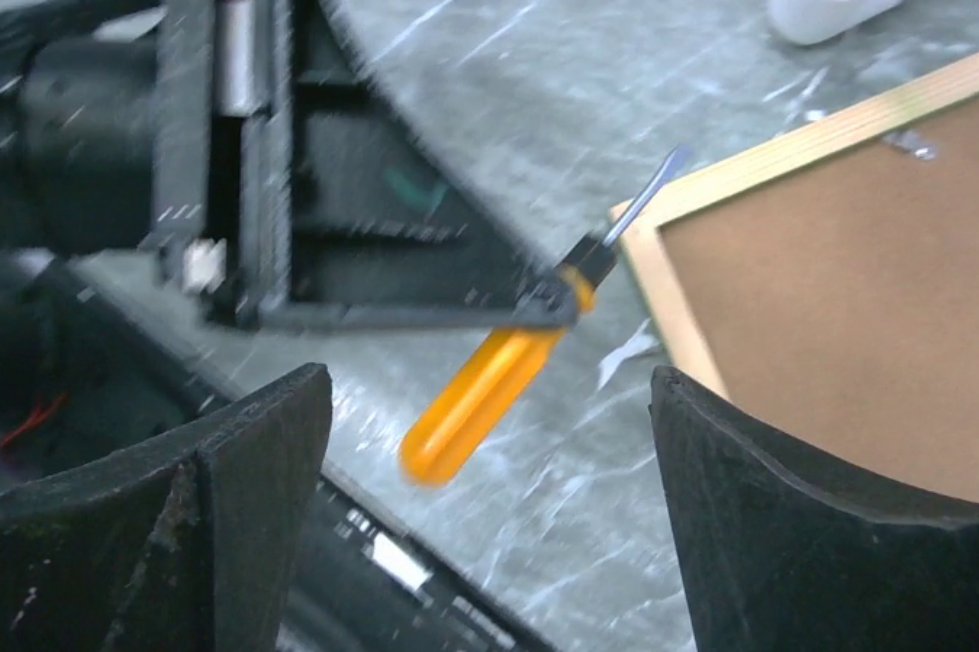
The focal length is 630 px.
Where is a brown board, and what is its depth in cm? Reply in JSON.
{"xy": [895, 281], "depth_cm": 25.2}
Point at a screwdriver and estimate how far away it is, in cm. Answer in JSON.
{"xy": [460, 419], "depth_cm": 15.5}
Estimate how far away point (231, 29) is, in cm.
14.8
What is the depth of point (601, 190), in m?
0.284
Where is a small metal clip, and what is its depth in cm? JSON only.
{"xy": [904, 138], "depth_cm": 25.7}
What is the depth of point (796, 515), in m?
0.073
